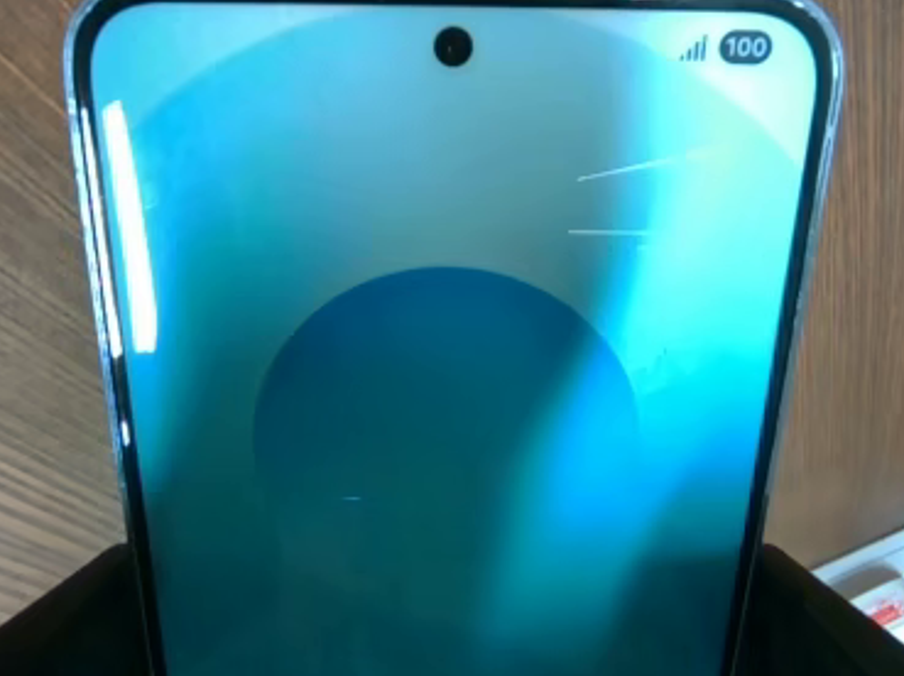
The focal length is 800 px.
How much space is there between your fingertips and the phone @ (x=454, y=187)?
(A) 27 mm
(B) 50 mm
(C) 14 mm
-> B
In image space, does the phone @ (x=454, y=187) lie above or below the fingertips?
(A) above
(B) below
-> A
